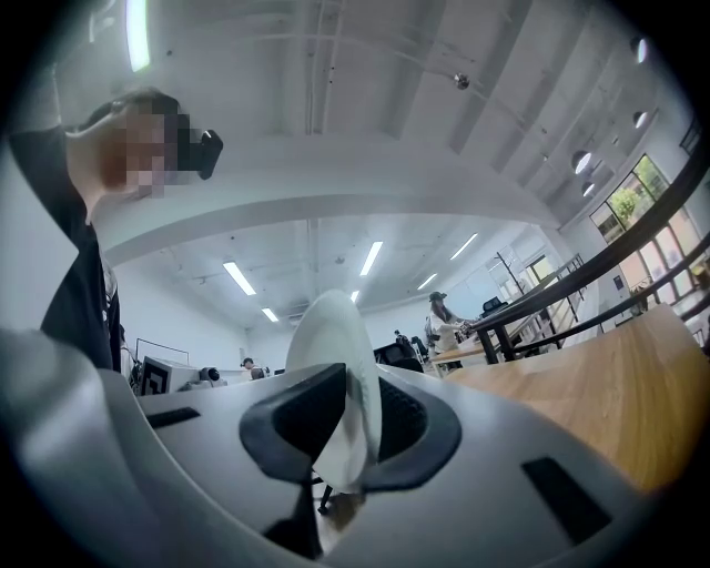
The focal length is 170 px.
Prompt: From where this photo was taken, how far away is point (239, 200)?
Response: 1.05 meters

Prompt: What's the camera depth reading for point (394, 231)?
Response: 4.31 meters

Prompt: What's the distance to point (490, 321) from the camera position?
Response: 0.88 meters

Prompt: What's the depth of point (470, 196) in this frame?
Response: 1.78 meters

